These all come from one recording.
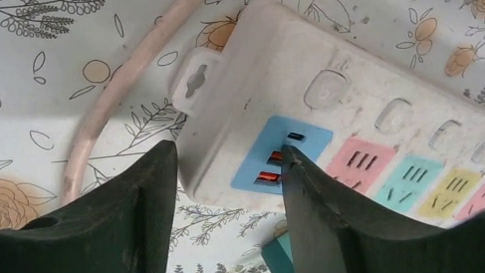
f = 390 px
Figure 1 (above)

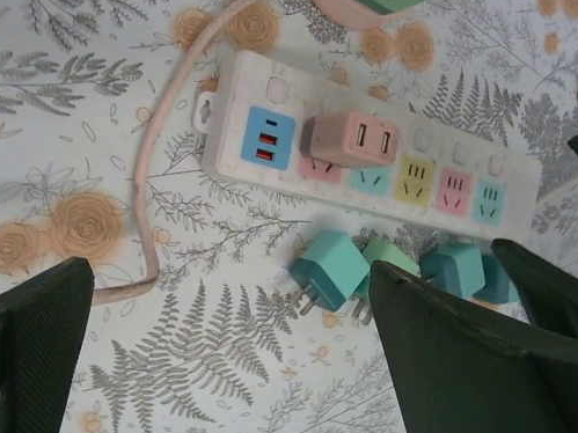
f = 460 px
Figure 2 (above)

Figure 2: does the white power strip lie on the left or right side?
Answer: Right
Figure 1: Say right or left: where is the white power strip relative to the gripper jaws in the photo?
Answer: Right
